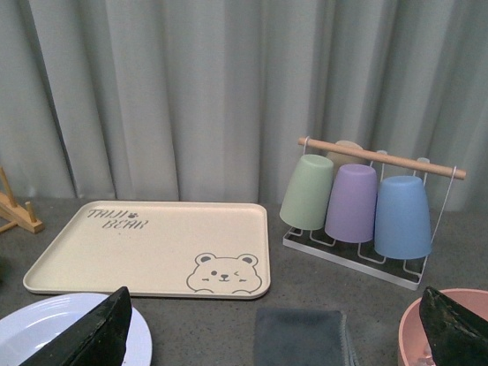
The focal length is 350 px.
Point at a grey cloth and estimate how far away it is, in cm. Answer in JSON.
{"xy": [303, 351], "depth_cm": 43.0}
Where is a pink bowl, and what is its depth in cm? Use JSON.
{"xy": [408, 363], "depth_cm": 31.9}
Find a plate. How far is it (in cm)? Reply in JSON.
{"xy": [11, 349], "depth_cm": 41.1}
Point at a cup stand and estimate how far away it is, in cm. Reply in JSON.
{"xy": [379, 164], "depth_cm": 57.3}
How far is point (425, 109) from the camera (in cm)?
66.7
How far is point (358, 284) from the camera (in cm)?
55.2
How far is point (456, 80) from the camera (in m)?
0.668
